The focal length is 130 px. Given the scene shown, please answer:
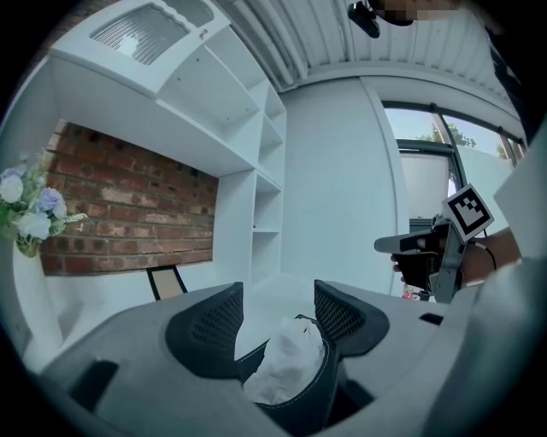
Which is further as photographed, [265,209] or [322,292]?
[265,209]

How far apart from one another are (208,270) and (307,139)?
1.245m

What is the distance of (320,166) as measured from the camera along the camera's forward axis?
0.975 meters

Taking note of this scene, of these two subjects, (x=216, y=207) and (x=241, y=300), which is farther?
(x=216, y=207)

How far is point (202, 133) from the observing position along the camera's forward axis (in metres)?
0.290

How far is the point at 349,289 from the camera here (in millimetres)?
70

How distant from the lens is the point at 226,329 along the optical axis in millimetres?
64

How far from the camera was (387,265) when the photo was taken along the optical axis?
707mm

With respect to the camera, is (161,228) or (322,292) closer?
(322,292)

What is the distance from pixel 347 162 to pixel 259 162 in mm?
675

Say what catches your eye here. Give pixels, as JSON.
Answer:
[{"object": "tissue", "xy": [285, 363]}]

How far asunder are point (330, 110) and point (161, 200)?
1.511 metres

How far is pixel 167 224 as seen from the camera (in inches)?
17.67

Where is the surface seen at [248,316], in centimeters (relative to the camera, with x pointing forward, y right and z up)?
(33.4, -8.7, -29.8)

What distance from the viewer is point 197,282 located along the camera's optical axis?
441mm

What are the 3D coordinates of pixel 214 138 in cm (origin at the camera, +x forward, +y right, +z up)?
(31.8, -18.2, 23.3)

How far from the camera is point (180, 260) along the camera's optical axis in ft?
1.620

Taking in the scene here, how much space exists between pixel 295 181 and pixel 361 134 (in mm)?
710
